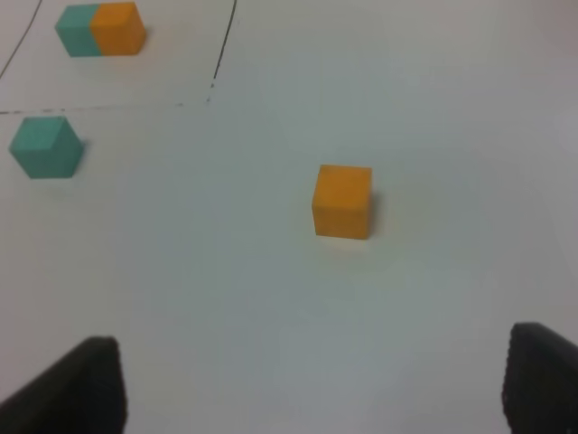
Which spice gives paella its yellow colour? Saffron
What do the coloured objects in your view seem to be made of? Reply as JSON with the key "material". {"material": "plastic"}
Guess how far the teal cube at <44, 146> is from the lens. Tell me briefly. The teal cube at <44, 146> sits about 18.6in away.
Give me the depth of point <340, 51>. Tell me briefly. Approximately 22.4in.
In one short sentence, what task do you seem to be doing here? I seem to be picking up and arranging coloured blocks.
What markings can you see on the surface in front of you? Thin black lines
